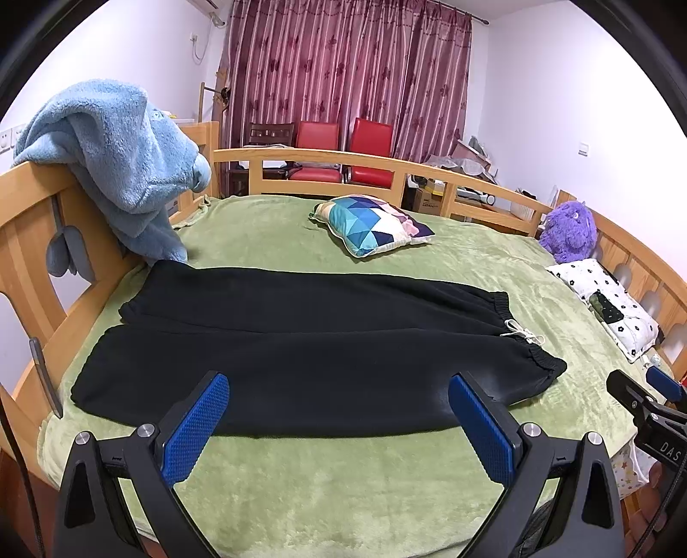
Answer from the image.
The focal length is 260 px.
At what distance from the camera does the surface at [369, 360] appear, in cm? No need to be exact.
43 cm.
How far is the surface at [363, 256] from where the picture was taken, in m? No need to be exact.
0.74 m.
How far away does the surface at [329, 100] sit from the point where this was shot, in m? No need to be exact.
1.86 m.
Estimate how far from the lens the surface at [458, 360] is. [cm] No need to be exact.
44 cm.
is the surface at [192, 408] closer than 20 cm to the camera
Yes.
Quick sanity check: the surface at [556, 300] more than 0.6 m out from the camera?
Yes.
